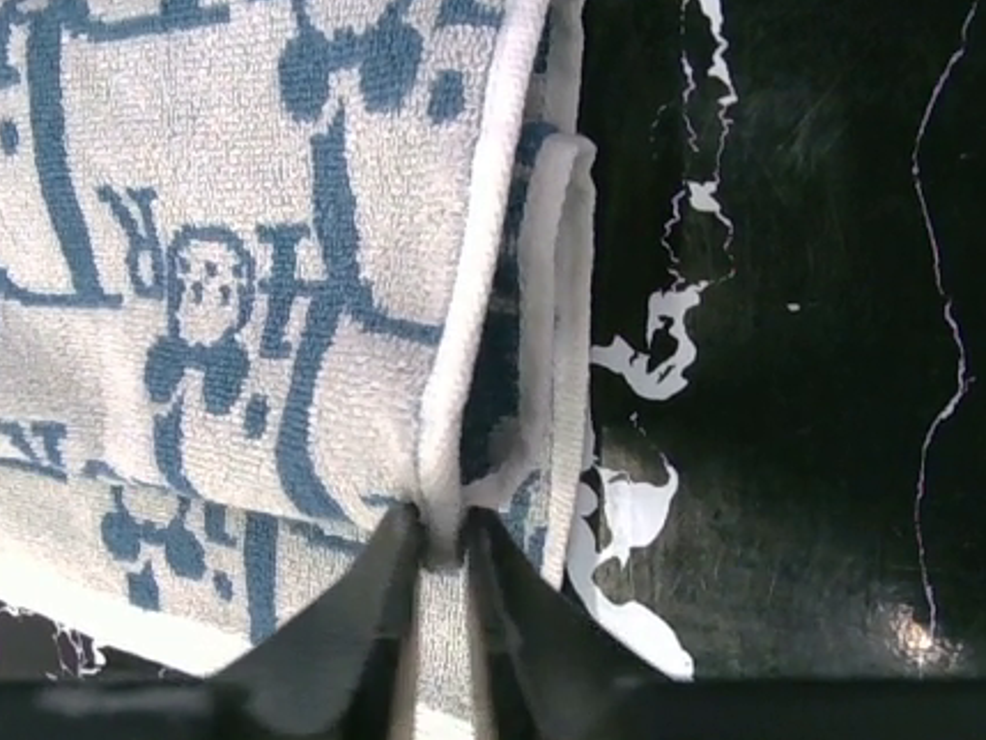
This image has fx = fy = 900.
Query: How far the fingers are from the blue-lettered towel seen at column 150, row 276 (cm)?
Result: The blue-lettered towel is 8.0 centimeters away.
